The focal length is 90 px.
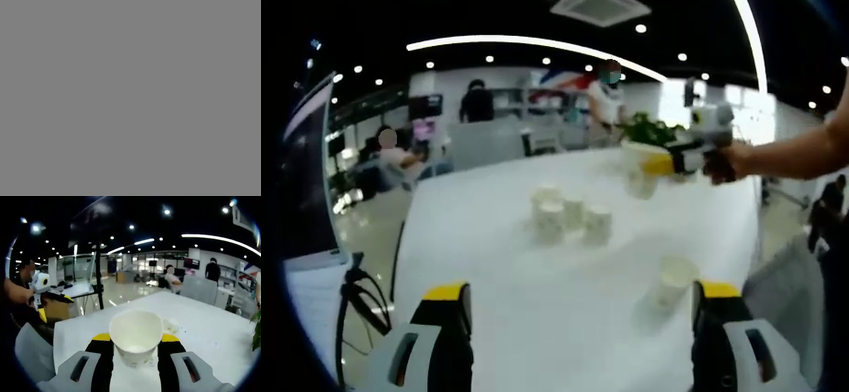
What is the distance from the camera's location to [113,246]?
198.17 inches

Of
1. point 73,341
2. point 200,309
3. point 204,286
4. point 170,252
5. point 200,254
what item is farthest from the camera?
point 170,252

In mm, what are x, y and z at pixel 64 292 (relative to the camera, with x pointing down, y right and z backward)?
(-17, -518, -486)

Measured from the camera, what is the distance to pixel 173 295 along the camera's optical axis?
0.943m

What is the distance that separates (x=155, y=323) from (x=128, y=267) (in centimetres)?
578.6

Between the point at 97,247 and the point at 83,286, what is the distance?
0.330m

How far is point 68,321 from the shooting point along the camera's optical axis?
0.407 metres

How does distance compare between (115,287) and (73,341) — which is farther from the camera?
(115,287)

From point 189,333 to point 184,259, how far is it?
2697mm

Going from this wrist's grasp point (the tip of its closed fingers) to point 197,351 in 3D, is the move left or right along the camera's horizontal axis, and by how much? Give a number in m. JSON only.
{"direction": "right", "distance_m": 0.249}

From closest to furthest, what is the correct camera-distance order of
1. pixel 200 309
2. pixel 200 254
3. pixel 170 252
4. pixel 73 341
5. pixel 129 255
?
pixel 73 341 → pixel 200 309 → pixel 200 254 → pixel 170 252 → pixel 129 255

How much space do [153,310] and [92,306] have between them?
2346mm

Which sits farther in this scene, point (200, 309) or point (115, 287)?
point (115, 287)

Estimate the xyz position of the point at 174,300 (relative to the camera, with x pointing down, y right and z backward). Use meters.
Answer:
(0.053, 0.387, -0.779)

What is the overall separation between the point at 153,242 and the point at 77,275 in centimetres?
563.1

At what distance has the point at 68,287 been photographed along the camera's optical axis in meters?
0.609

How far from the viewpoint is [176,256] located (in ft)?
15.181

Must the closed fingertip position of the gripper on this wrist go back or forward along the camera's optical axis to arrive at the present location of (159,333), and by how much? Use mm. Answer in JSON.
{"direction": "back", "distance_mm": 43}

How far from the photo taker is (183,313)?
1.793ft

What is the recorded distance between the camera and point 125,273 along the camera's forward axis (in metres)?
5.130

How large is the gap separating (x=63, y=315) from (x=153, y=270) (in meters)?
5.304

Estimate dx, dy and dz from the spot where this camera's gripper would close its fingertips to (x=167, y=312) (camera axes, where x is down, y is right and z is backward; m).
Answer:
(0.066, 0.215, -0.439)

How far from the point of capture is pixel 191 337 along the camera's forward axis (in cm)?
32.0

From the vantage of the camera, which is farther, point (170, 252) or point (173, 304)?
point (170, 252)

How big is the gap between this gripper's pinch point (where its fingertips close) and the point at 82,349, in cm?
30.1

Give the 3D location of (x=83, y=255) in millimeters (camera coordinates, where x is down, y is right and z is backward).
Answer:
(-2828, -3642, -4955)

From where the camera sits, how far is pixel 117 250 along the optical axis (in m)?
5.337
